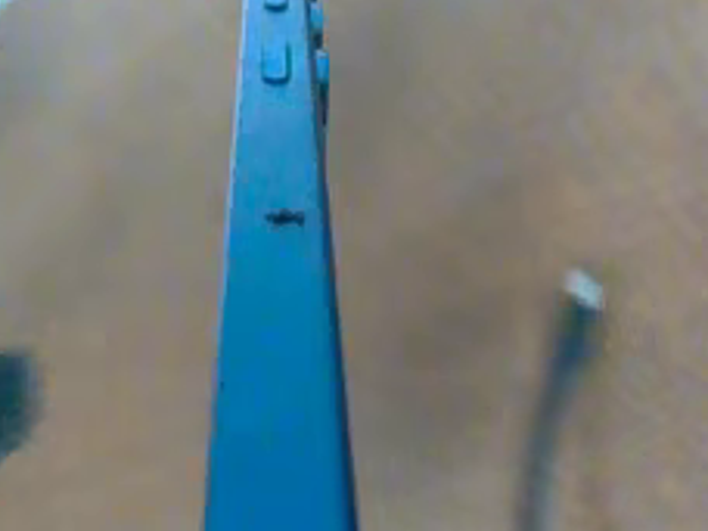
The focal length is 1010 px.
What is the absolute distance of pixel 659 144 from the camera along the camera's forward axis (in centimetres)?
27.5

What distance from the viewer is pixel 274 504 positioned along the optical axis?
0.248 ft

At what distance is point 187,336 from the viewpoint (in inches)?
15.84

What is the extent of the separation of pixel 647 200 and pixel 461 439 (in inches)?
3.58

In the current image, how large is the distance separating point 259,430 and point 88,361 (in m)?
0.386

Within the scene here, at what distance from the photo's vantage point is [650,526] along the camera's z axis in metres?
0.268

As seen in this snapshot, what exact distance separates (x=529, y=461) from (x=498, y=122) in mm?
101

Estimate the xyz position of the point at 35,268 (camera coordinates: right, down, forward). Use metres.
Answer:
(-0.156, 0.002, 0.484)

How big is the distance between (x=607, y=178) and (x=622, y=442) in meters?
0.073

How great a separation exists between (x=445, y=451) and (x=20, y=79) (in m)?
0.315

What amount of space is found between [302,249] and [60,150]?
406mm

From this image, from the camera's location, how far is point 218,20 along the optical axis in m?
0.404

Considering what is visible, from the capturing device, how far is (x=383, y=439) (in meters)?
0.331

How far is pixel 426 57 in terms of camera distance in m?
0.331

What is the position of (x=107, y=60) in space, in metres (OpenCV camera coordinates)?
(-0.112, -0.092, 0.455)

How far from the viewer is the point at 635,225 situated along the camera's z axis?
0.912ft

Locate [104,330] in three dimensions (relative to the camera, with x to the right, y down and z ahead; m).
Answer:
(-0.111, 0.029, 0.442)

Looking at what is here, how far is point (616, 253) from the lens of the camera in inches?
11.05
